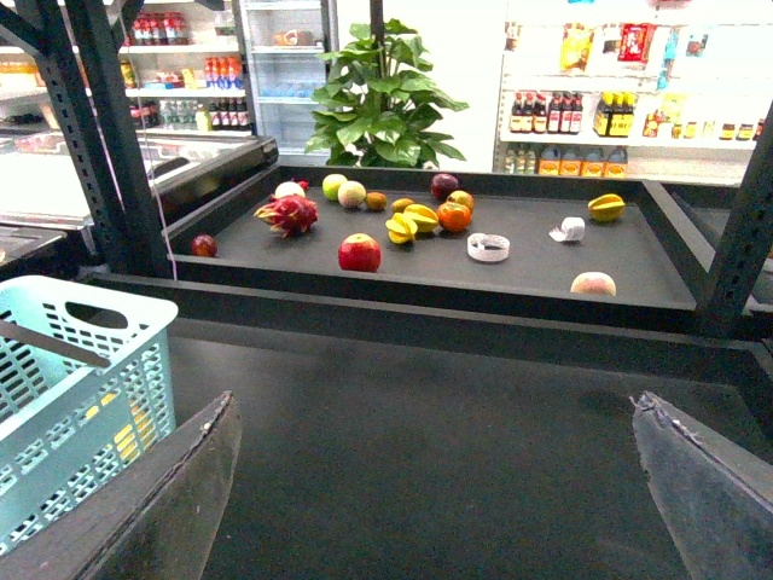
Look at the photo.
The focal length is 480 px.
If the hand keeps moving straight where it points, how far until the fingertips are level with the basket at (x=73, y=376)?
=> Roughly 25.3 centimetres.
Would lining up on the basket at (x=73, y=376) mean heading right?
=> Nope.
